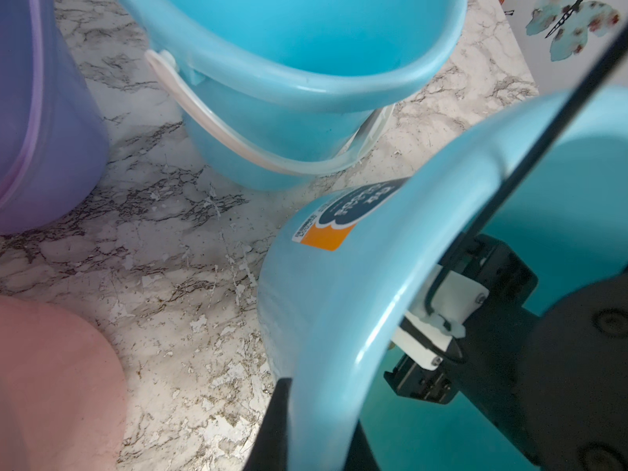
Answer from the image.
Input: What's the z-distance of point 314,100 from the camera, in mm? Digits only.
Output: 120
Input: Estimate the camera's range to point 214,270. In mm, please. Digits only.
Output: 256
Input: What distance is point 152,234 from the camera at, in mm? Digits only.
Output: 245
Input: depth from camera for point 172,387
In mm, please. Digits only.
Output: 225
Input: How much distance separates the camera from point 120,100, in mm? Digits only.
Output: 264
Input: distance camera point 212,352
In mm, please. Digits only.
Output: 240
